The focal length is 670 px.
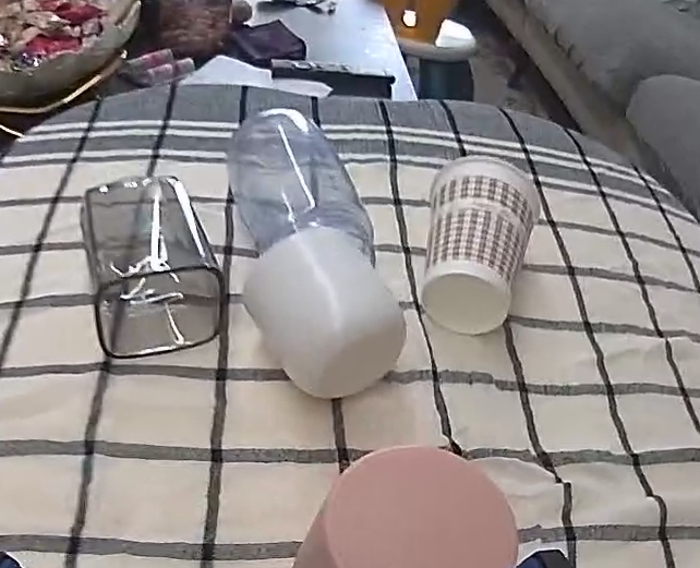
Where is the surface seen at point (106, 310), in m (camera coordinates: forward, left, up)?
(0.360, 0.137, -0.013)

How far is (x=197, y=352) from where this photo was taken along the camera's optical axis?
0.350 meters

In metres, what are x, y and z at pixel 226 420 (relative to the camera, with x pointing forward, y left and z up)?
(0.320, 0.061, -0.067)

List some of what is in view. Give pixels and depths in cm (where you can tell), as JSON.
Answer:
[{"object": "checked tablecloth", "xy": [169, 467], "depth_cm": 29.5}, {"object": "white cup", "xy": [327, 319], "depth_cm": 30.8}, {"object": "clear square glass", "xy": [153, 284]}, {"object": "checked paper cup", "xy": [474, 256], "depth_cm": 36.7}, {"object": "clear plastic bottle", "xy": [294, 178]}]

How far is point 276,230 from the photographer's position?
359 mm

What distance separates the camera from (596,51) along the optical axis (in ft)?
4.291

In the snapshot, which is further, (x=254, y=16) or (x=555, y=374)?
(x=254, y=16)

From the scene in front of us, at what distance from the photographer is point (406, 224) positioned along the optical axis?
1.524 ft

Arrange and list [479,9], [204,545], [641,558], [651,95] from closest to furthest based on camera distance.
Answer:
1. [204,545]
2. [641,558]
3. [651,95]
4. [479,9]

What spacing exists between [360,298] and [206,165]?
0.222 metres

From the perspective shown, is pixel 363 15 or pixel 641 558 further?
pixel 363 15

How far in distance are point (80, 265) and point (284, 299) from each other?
0.153 meters

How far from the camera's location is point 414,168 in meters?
0.519

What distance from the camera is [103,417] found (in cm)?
30.8

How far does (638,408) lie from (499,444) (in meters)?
0.102

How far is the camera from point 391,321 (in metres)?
0.323

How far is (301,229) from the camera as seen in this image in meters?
0.357

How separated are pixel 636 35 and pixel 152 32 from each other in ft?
3.270
